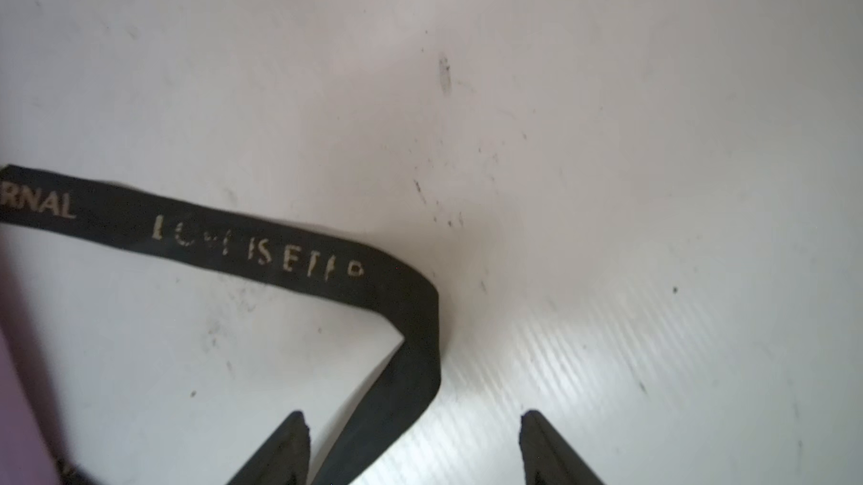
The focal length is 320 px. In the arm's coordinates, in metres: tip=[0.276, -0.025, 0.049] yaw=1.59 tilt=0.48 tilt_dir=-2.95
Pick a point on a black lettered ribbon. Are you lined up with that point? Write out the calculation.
Black lettered ribbon: pixel (333, 268)
Where the gripper would land: (420, 378)
Gap right in the image ≈ -0.035 m
Gap up in the image ≈ 0.042 m
Image right, in the arm's axes = (cos(yaw), sin(yaw)) = (cos(1.59), sin(1.59)) = (-0.019, 1.000)
Image up, in the arm's axes = (-sin(yaw), cos(yaw)) = (-1.000, -0.019)
Move = gap right × image right + gap up × image up = -0.035 × (-0.019, 1.000) + 0.042 × (-1.000, -0.019) = (-0.041, -0.036) m
Goal = tip + move = (0.276, -0.025) + (-0.041, -0.036) = (0.235, -0.061) m
Length of the move = √((-0.041)² + (-0.036)²) = 0.055 m
Lined up (within 0.02 m)? 0.055 ≥ 0.02, so no
